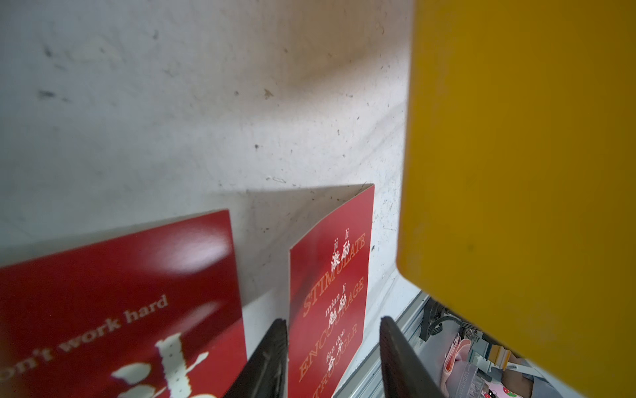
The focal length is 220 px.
<question>gap between jaw tips and the postcards (m)?</question>
<answer>0.049</answer>
